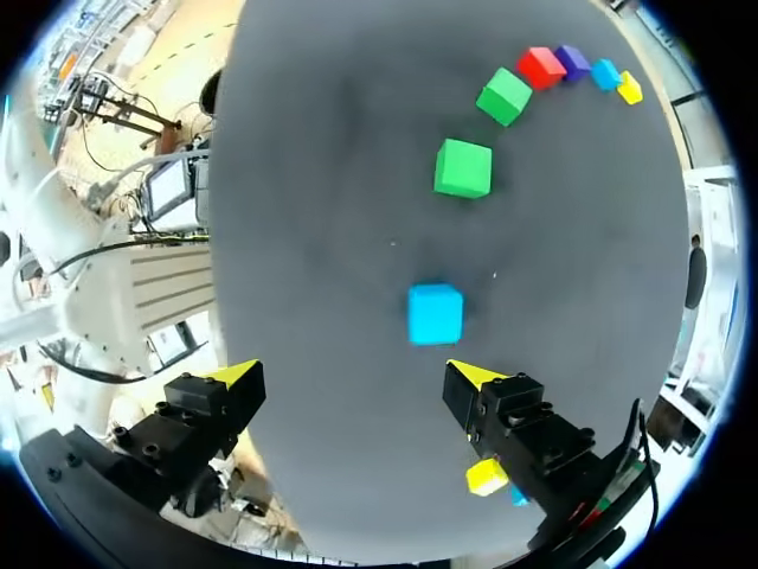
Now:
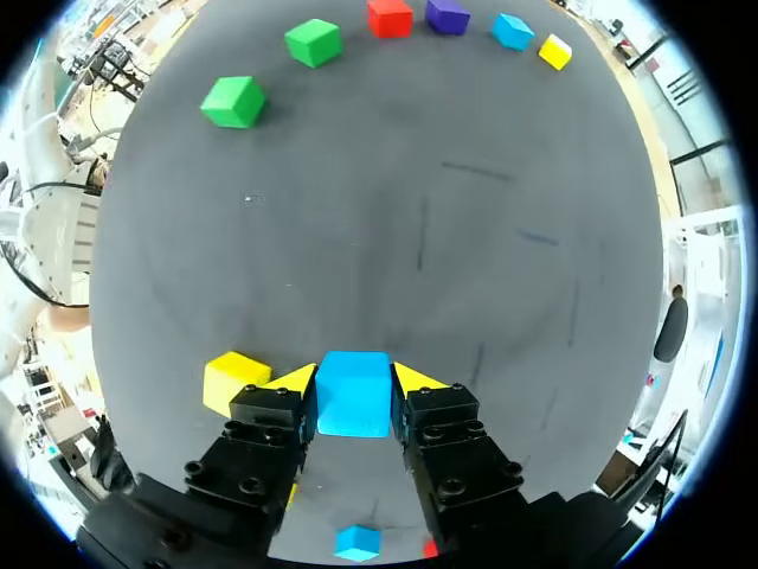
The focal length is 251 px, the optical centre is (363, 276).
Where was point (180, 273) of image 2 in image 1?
[428, 354]
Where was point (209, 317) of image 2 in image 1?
hidden
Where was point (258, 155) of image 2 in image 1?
[498, 234]
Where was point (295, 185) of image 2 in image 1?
[534, 264]
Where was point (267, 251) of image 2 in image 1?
[518, 320]
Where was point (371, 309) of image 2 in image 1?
[573, 339]
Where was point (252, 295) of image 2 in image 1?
[507, 353]
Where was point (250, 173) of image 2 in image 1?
[495, 253]
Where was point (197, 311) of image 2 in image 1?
hidden
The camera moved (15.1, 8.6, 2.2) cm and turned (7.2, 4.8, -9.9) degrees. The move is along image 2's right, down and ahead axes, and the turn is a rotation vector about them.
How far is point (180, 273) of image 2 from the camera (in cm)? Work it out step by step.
Same point in image 1: (428, 354)
Lens distortion: too large to triangulate
Depth by eye ≈ 14.3 cm
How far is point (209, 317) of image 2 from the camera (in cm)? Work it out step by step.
Same point in image 1: hidden, so can't triangulate
Depth by eye ≈ 14.2 cm
